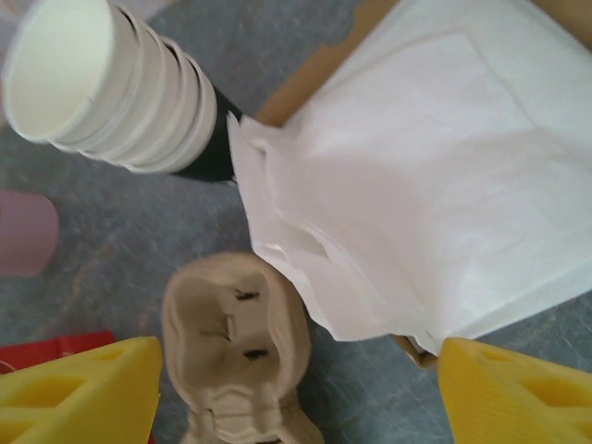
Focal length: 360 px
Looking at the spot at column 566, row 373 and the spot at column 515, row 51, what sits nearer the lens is the spot at column 566, row 373.
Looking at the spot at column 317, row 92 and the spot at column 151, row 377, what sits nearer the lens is the spot at column 151, row 377.
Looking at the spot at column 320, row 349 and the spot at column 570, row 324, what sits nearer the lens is the spot at column 570, row 324.
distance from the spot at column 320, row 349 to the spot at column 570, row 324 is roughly 17 cm
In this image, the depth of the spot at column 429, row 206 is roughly 24 cm.
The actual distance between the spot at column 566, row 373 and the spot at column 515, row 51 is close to 24 cm.
